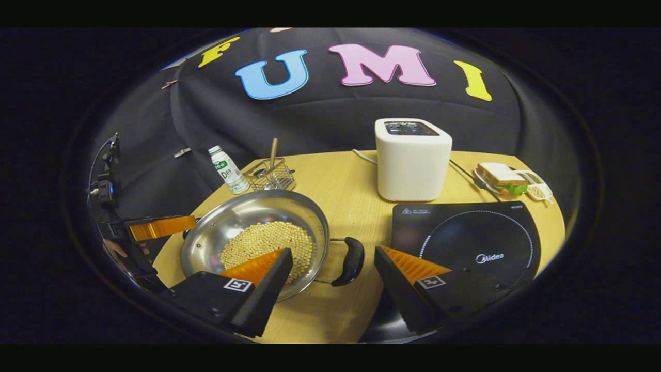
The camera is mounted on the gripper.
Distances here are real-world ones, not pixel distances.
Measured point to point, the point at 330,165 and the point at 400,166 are 28.8 centimetres apart.
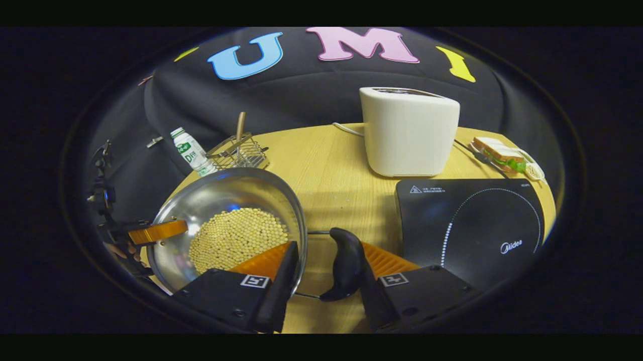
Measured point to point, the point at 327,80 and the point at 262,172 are 48.3 centimetres apart.
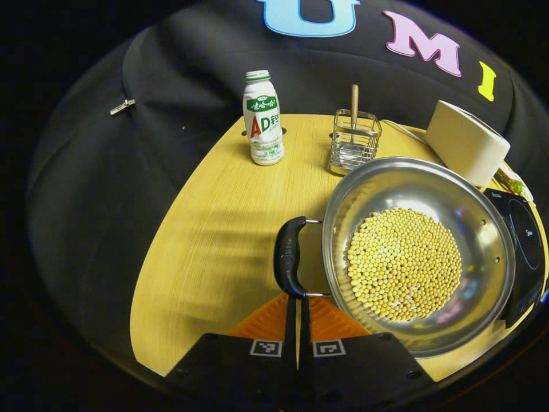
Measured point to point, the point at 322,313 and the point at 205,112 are 68.9 centimetres apart.
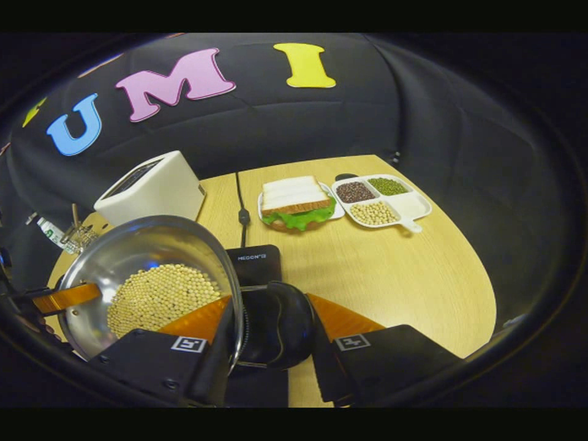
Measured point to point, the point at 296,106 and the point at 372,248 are 49.7 centimetres apart.
